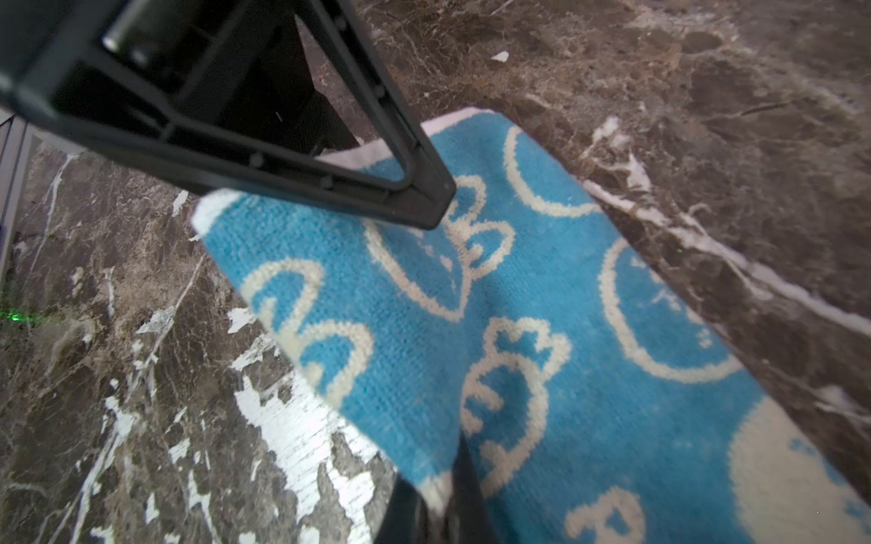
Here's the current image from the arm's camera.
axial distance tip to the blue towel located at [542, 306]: 3.9 cm
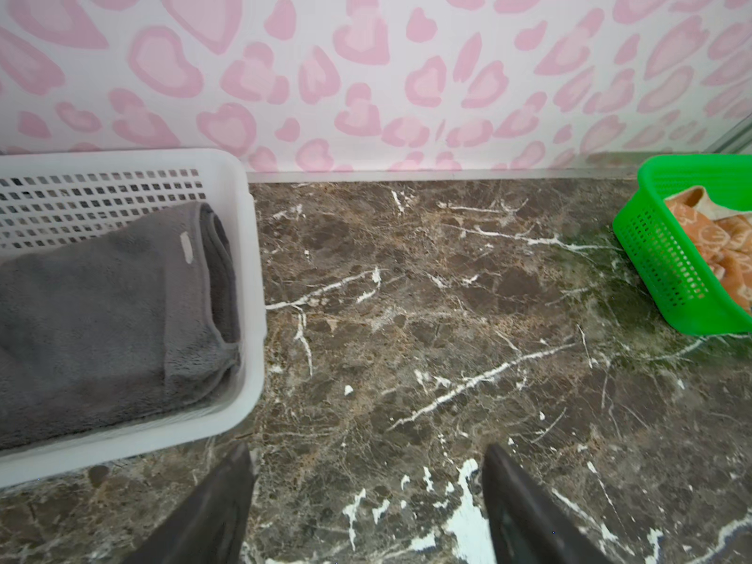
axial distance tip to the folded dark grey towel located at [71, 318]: 20.5 cm
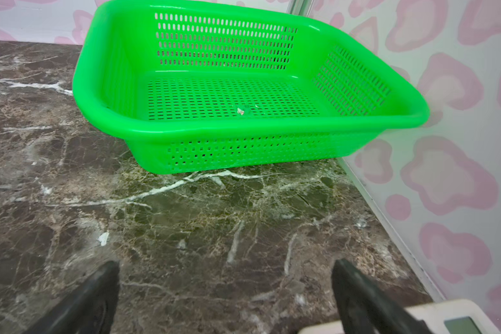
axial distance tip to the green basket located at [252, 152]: 14.0 cm
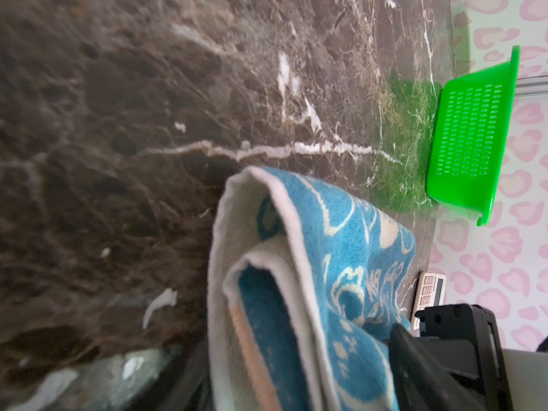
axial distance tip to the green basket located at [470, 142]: 30.3 cm
